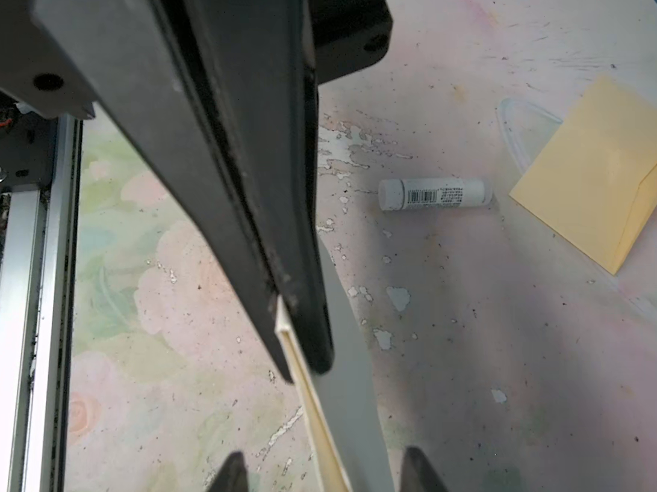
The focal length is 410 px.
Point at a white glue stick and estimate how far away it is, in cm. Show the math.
Position in the image: (402, 192)
Endpoints: (378, 195), (491, 191)
Apparent span = √((491 − 378)² + (195 − 191)²) = 113 px
Real span ≈ 10.3 cm
Depth = focal length × real span / apparent span = 410 × 10.3 / 113 = 37.4 cm
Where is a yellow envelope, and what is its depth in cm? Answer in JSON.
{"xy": [595, 180], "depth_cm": 40.7}
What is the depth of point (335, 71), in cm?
12.8
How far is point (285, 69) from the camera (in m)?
0.070
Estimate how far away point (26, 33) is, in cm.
7.9
